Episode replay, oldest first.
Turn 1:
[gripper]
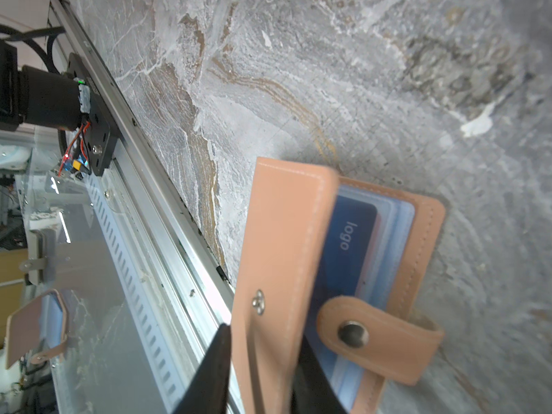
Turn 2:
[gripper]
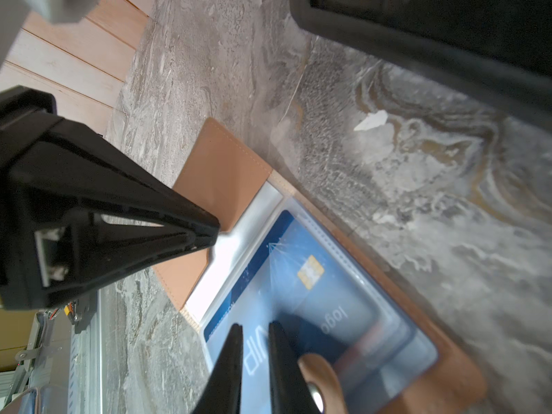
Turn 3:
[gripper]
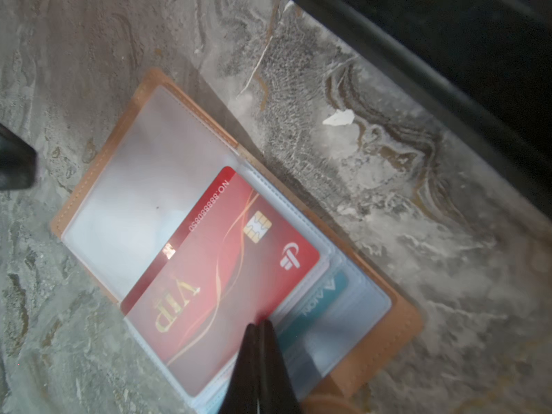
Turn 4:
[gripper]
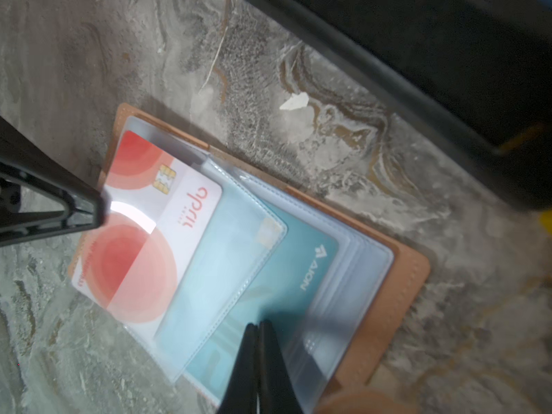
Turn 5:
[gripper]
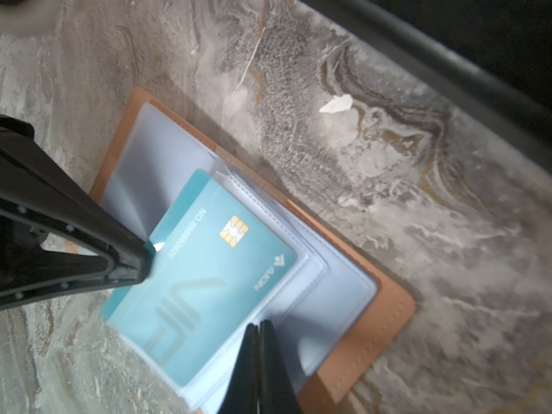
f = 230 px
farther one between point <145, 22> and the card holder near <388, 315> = point <145, 22>
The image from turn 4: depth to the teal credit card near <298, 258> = 9.1 cm
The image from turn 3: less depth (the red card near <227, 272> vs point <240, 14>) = the red card near <227, 272>
